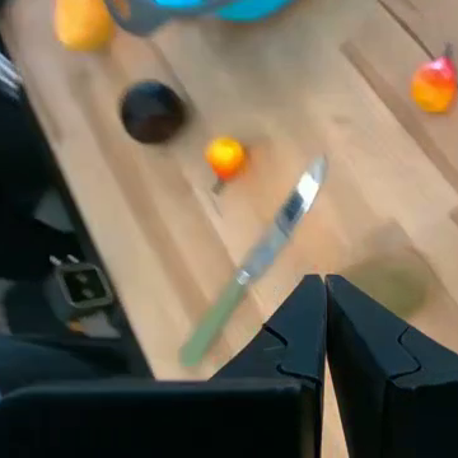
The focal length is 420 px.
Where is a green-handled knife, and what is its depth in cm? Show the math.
Position in the image: (298, 204)
Opposite edges: (186, 364), (326, 163)
Span in pixels = √((326 - 186)² + (364 - 163)²) = 245 px
Real span ≈ 21.3 cm
Distance = focal length × real span / span in pixels = 420 × 21.3 / 245 = 36.5 cm
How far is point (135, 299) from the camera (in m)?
0.41
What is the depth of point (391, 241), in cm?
29.9
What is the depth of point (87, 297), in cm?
39.5
